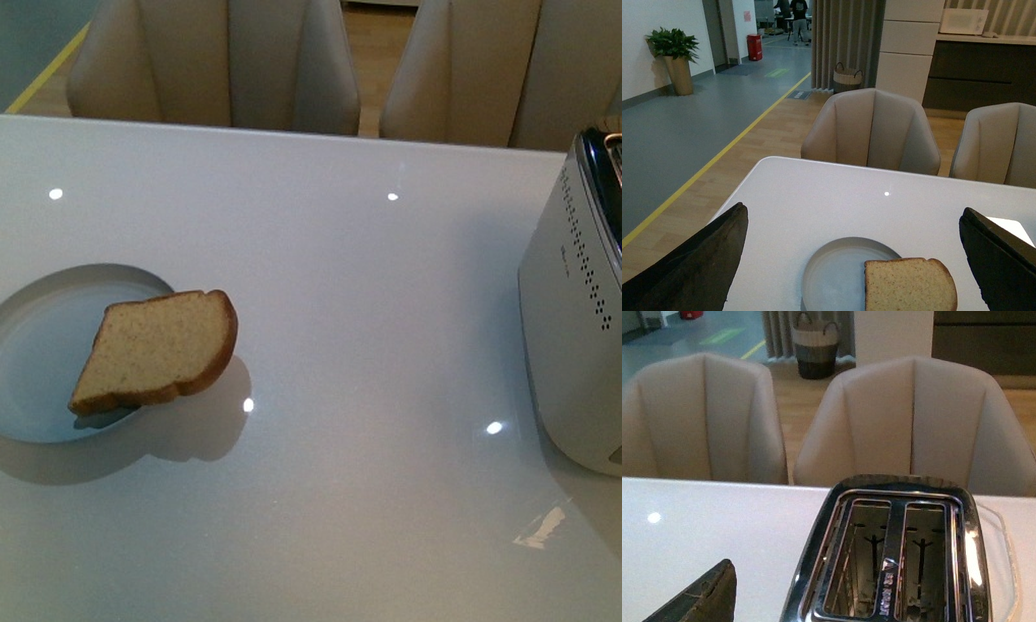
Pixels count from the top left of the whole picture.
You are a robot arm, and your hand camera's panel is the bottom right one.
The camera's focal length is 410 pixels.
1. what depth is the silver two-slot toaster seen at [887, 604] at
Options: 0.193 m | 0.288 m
0.288 m
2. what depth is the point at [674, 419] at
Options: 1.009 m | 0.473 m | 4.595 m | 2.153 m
1.009 m
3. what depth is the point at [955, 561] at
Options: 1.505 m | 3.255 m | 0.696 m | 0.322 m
0.322 m
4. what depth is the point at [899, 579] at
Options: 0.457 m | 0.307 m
0.307 m
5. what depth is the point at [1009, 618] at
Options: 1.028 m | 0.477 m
0.477 m
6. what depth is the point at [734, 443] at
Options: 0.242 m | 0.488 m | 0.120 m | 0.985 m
0.985 m
